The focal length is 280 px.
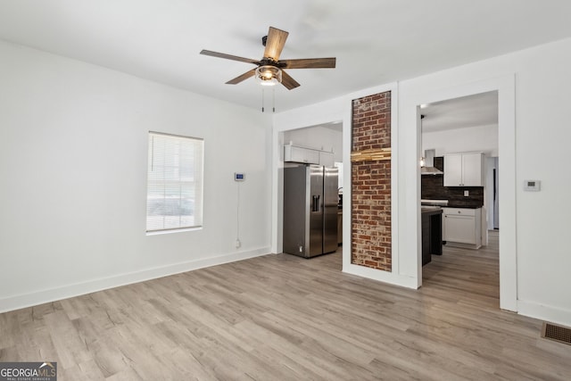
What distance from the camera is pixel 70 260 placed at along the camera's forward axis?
3.35 meters

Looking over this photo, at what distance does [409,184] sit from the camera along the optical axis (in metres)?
3.76

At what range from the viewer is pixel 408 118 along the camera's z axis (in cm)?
379

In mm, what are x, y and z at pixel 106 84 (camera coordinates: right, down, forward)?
(-2301, -1366, 3617)

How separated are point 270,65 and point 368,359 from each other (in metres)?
2.64

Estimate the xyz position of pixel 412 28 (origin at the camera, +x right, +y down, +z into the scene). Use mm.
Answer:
(1195, -1526, 2643)

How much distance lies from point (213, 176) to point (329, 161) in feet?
10.5

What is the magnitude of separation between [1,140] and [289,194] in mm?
4076

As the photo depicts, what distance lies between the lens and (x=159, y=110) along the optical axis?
4109 millimetres

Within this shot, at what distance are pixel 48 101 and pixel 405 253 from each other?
4739 millimetres

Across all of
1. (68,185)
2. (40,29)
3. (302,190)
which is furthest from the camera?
(302,190)

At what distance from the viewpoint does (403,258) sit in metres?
3.79

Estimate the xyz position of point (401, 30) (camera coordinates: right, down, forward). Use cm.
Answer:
(111, -153, 269)

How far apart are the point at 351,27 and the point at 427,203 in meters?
5.63

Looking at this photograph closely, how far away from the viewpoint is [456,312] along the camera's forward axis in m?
2.98

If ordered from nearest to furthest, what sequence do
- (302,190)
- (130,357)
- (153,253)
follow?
(130,357), (153,253), (302,190)

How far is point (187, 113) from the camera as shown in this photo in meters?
4.42

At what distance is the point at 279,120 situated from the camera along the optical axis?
5586 millimetres

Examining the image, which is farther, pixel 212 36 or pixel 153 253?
pixel 153 253

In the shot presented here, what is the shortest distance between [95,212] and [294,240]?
3.28 metres

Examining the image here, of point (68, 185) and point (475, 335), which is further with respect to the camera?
point (68, 185)

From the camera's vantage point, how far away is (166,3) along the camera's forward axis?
2340 mm

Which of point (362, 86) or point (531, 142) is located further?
point (362, 86)
